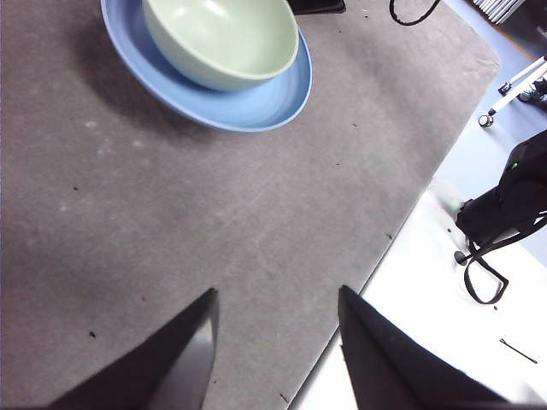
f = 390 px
<question>In which vertical direction within the image would the gripper move toward the bowl at pixel column 228, row 44?
(A) down (B) up</question>
<answer>(B)</answer>
<question>If the gripper's fingertips can go 70 cm, is the blue plate at pixel column 265, row 107 too far away to reach in a straight line?
(A) Yes (B) No</question>
<answer>(B)</answer>
<question>Which side of the bowl at pixel column 228, row 44 are the gripper jaws on in the image, right or left?
(A) right (B) left</question>
<answer>(A)</answer>
